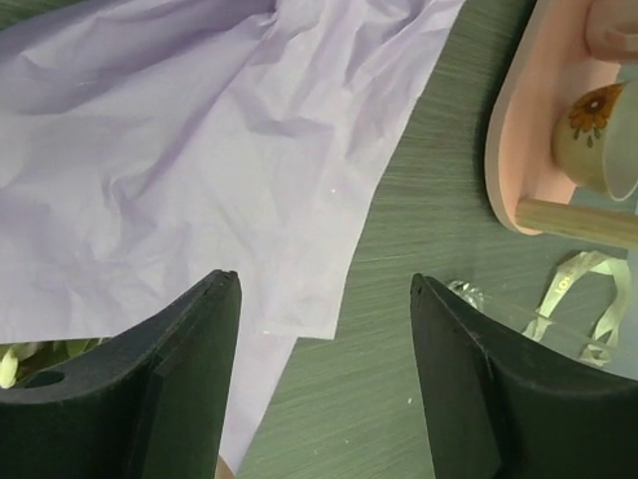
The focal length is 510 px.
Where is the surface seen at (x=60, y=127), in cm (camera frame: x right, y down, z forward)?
(-10.5, -4.5, 20.6)

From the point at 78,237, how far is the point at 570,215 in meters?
0.408

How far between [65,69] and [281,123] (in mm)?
108

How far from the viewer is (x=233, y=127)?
0.256 meters

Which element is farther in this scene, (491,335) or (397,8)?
(397,8)

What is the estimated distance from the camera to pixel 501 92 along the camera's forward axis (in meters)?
0.459

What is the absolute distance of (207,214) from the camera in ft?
0.856

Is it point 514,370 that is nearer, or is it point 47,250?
point 514,370

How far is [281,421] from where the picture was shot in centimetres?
38.2

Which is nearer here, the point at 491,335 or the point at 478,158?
the point at 491,335

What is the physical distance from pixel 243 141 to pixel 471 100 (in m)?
0.274

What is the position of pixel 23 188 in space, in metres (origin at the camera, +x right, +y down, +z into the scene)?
(-0.115, -0.020, 0.200)

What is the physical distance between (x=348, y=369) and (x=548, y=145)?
0.301 metres

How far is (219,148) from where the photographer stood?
25.4 centimetres

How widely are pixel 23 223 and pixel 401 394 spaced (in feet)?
1.189

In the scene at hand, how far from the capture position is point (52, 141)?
20.5cm

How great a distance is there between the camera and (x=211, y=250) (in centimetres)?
26.9

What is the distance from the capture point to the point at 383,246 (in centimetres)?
41.8

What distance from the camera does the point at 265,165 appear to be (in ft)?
0.902

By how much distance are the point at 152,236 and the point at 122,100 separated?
0.211 feet

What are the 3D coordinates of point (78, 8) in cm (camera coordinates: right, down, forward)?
(-10.3, -9.9, 21.5)

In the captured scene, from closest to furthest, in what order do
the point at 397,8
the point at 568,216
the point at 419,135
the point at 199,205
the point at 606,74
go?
the point at 199,205
the point at 397,8
the point at 419,135
the point at 568,216
the point at 606,74

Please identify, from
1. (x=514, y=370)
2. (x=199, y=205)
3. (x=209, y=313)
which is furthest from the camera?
(x=199, y=205)
